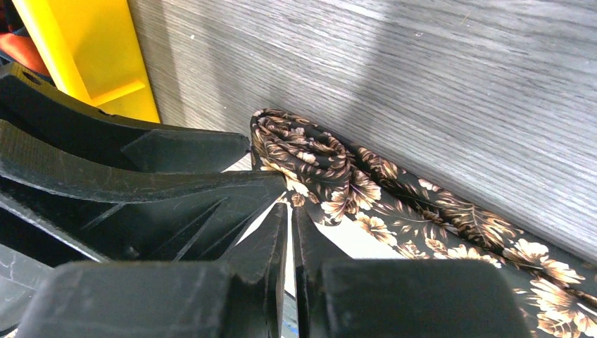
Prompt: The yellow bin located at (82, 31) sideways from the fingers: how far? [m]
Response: Left 0.121 meters.

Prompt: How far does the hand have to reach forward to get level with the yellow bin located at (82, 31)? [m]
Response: 0.094 meters.

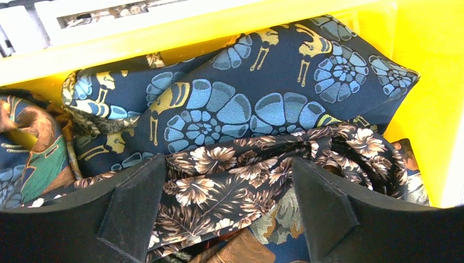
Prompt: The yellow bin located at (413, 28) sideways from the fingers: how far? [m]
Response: Right 0.115 meters.

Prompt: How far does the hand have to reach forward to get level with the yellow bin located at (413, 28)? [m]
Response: 0.060 meters.

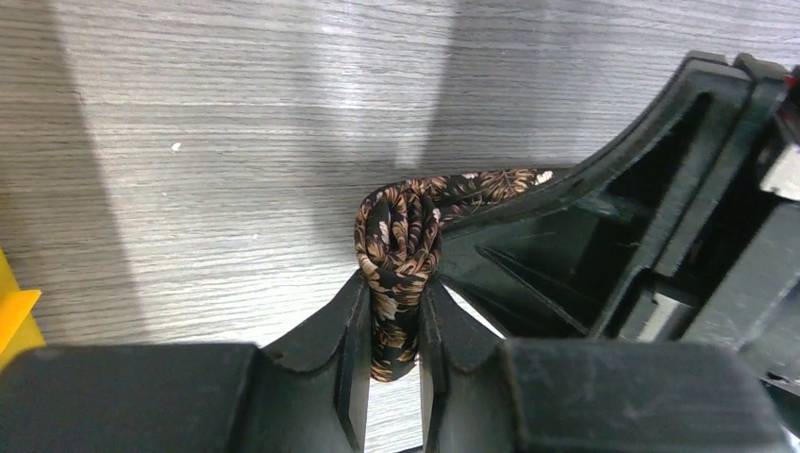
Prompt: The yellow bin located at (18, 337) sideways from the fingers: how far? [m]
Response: Left 0.125 meters.

